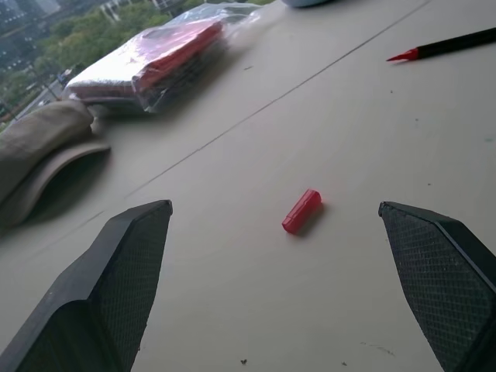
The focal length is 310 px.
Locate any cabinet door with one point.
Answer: I don't see the cabinet door anywhere in the frame.
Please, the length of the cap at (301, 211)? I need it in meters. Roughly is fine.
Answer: Roughly 0.03 metres.
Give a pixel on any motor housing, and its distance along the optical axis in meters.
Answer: I don't see the motor housing anywhere in the frame.
